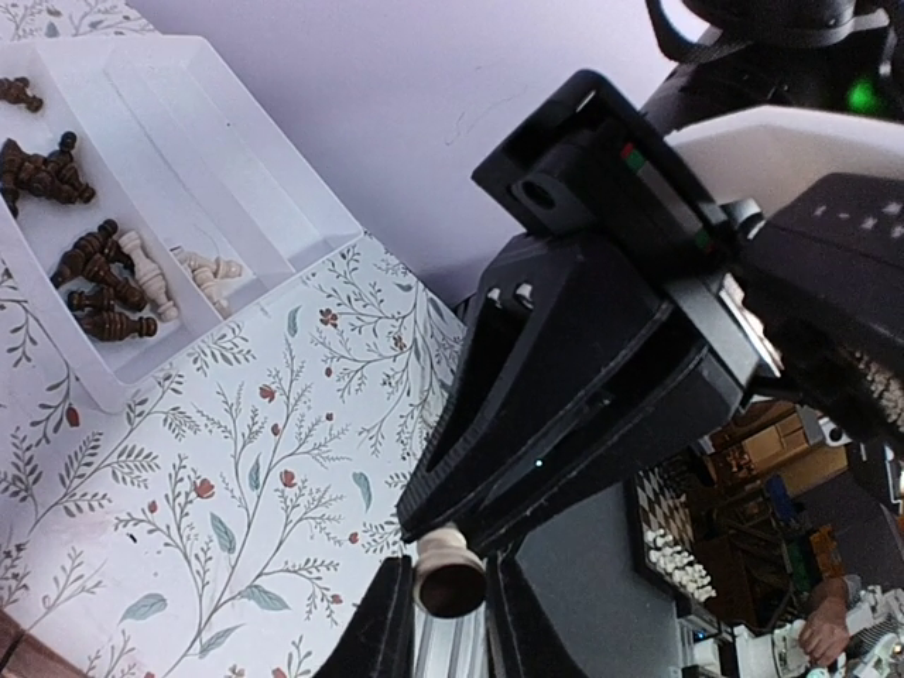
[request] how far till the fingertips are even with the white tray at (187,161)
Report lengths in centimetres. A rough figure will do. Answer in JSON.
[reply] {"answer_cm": 29}
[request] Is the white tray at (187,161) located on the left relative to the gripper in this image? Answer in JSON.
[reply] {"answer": true}
